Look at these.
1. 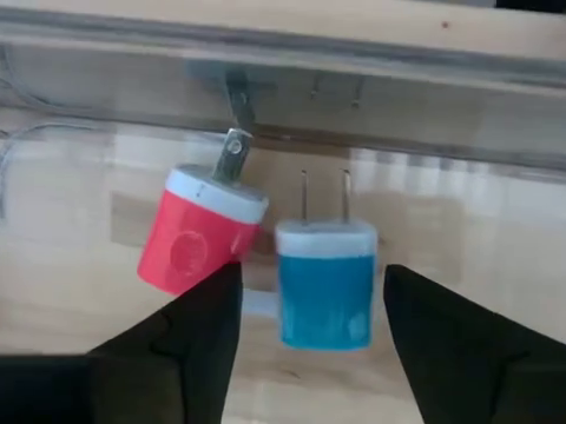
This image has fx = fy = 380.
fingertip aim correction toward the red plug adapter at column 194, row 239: Left: 1.3 in, up: 0.4 in.
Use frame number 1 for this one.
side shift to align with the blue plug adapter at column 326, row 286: Right: 0.1 in.
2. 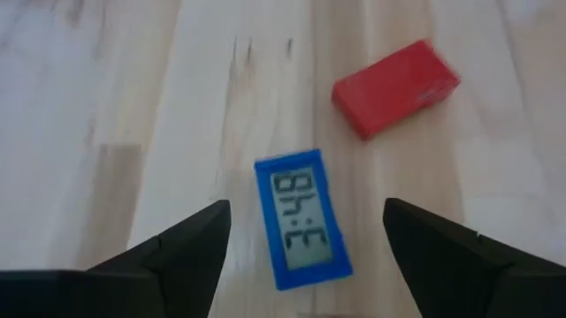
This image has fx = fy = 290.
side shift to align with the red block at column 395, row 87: Right: 2.0 in.
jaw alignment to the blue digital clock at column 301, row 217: Left: 0.1 in, down: 0.7 in.
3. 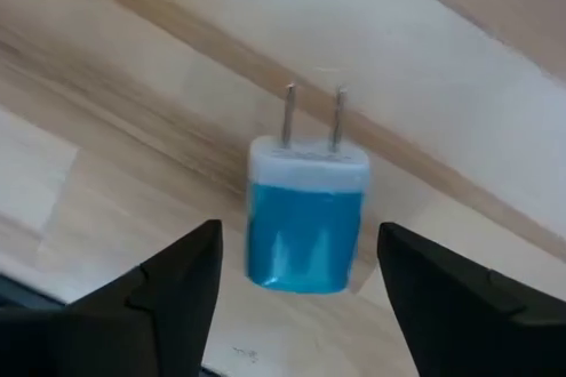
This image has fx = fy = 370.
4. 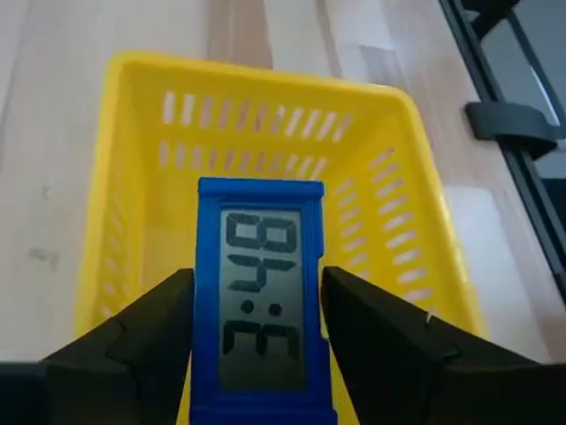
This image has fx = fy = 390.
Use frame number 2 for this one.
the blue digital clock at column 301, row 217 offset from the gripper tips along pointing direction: 1.0 in.
